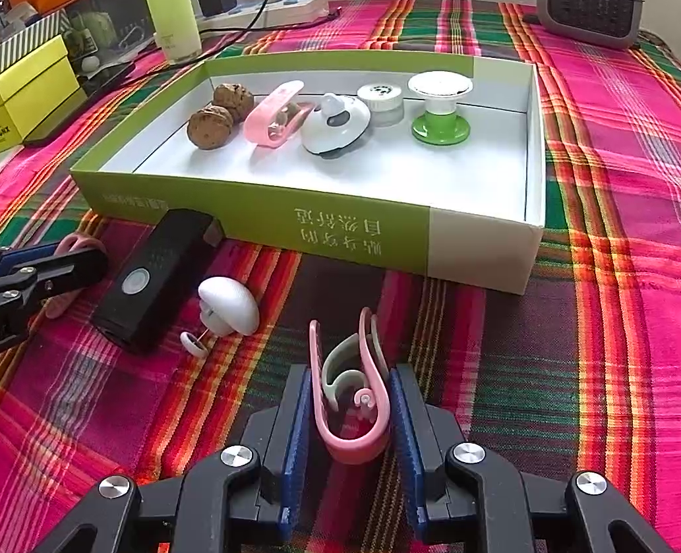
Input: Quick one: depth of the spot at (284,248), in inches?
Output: 6.8
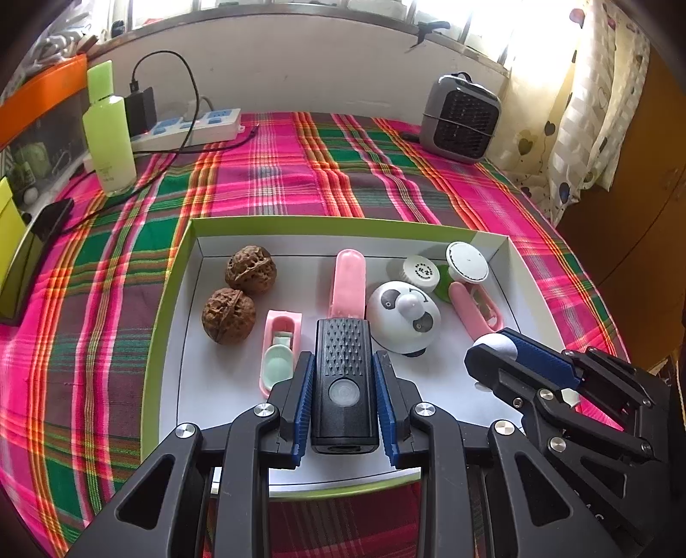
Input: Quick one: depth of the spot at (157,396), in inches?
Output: 3.5
